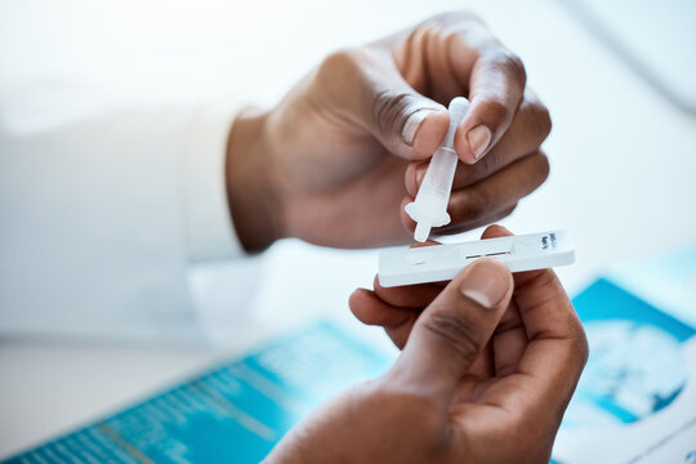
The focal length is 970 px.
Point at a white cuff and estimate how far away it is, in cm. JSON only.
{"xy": [208, 187], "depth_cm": 43.6}
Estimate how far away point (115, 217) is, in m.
0.43
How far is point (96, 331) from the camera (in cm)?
42.8
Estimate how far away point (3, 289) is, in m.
0.43
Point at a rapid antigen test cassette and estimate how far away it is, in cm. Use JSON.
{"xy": [471, 251], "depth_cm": 33.2}
